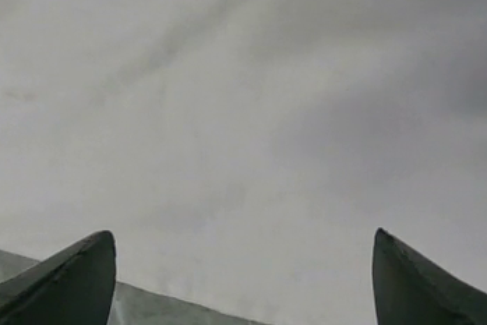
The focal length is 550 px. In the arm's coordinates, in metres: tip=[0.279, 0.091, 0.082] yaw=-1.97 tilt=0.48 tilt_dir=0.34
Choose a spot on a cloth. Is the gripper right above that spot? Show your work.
Cloth: pixel (239, 57)
Where the gripper would land: (310, 137)
Offset right in the picture ≈ -0.027 m
Offset up in the picture ≈ 0.028 m
Picture right, in the arm's axes = (cos(yaw), sin(yaw)) = (cos(-1.97), sin(-1.97)) = (-0.389, -0.921)
Picture up, in the arm's axes = (-sin(yaw), cos(yaw)) = (0.921, -0.389)
Move = offset right × picture right + offset up × picture up = -0.027 × (-0.389, -0.921) + 0.028 × (0.921, -0.389) = (0.036, 0.014) m
New position = tip + move = (0.279, 0.091) + (0.036, 0.014) = (0.315, 0.105) m
Distance to move = √(0.036² + 0.014²) = 0.039 m
Lined up (within 0.02 m)? 0.039 ≥ 0.02, so no
